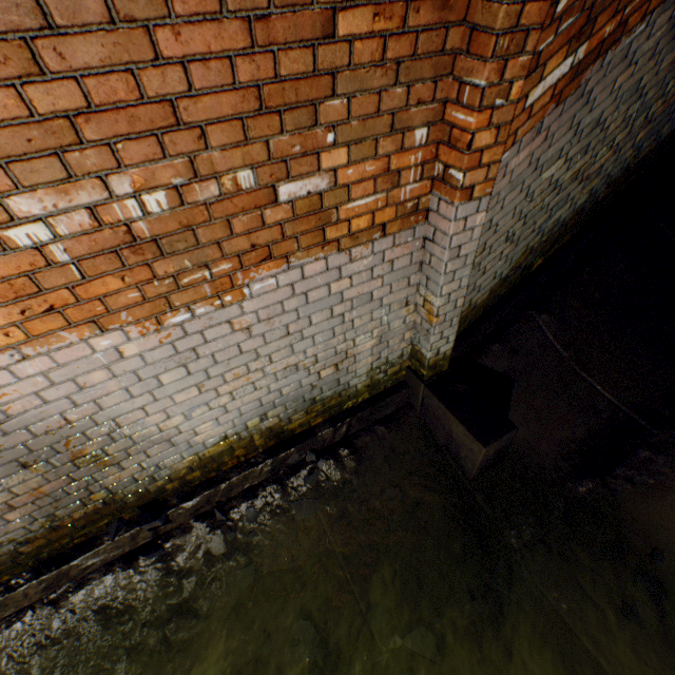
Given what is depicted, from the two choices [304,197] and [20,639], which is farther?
[20,639]

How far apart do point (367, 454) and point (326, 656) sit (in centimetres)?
137

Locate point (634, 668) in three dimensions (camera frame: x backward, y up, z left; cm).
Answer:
(-219, -214, -193)

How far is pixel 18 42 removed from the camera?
90 cm

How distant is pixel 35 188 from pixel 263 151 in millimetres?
801

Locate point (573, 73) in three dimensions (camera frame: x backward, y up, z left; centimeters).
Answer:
(-198, 155, -138)

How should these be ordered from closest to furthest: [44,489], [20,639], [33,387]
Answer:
[33,387]
[44,489]
[20,639]

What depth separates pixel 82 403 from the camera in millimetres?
1744

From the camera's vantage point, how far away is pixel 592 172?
2695 mm

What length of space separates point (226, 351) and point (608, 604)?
3.15 metres

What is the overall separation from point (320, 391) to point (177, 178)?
1.79 meters

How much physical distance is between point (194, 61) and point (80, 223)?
70 centimetres

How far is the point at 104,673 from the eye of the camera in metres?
2.24

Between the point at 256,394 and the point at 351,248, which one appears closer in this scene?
the point at 351,248

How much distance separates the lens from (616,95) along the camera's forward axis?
2.29m

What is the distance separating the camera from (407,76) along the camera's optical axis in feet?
4.86

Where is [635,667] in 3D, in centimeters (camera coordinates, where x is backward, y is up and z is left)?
(-219, -214, -193)

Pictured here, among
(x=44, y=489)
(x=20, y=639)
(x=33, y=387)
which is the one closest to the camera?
(x=33, y=387)

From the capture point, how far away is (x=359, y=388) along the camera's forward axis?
293cm

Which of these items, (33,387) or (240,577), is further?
(240,577)

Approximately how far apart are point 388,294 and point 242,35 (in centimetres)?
160

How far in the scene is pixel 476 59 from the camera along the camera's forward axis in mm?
1449

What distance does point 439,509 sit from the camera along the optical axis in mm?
2867
